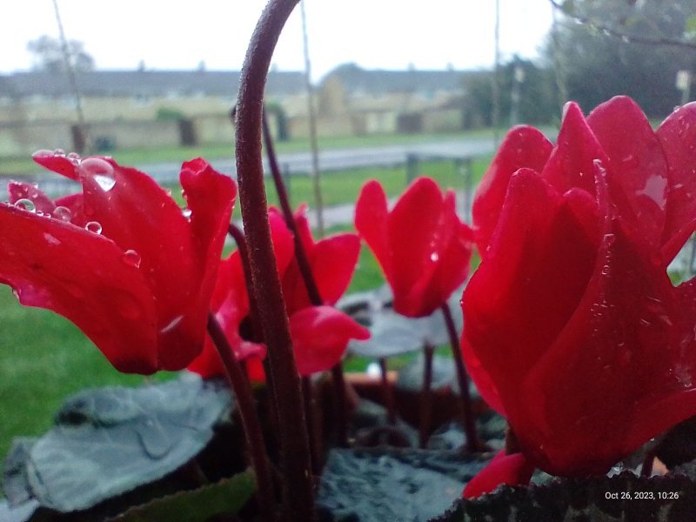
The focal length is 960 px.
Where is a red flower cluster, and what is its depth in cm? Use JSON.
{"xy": [304, 317], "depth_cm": 21.9}
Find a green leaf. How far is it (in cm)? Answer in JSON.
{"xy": [396, 324], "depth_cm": 33.4}
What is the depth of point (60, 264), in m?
0.179
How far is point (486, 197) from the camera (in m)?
0.197
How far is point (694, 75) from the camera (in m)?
0.324
